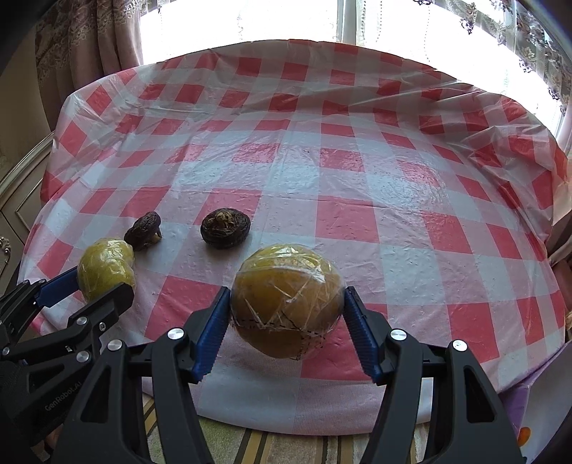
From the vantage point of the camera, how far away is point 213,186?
0.760ft

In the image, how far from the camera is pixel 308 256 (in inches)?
4.29

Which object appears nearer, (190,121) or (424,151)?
(424,151)

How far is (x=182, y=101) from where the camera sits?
389 millimetres

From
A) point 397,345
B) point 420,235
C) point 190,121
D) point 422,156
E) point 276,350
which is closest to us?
point 397,345

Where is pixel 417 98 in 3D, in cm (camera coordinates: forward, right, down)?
(36.2, 29.5, -31.4)

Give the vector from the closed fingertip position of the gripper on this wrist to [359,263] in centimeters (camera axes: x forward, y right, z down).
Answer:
(3.5, 5.5, -1.5)

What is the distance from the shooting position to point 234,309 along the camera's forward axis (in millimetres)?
105

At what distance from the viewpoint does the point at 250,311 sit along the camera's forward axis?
0.316ft

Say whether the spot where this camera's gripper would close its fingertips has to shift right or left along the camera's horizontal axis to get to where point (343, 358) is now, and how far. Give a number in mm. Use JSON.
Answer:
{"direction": "right", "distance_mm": 34}

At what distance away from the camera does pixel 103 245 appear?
4.69 inches

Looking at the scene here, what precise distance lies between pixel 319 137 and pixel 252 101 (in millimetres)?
206

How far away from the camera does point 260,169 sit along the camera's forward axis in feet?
0.827

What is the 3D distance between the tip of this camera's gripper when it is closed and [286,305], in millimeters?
38

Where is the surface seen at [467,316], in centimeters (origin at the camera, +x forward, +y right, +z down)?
(12.7, 14.9, 6.5)

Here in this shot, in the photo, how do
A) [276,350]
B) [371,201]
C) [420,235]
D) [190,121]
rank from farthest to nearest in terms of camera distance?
[190,121] > [371,201] > [420,235] > [276,350]

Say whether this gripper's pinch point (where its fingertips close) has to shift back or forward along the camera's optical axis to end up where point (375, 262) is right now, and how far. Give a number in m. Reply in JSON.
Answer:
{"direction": "forward", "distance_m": 0.036}

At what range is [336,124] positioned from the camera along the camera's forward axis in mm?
358

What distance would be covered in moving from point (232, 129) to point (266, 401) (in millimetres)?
385

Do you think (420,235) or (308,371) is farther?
(420,235)

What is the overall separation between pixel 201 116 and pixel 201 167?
0.217 meters

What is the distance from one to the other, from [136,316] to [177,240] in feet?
0.254

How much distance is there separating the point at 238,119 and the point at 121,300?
0.387m

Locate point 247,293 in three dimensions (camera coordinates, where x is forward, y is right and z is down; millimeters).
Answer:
(100, -19, 27)

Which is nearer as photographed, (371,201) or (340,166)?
(371,201)

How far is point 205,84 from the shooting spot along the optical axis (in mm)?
399

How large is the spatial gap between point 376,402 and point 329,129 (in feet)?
1.221
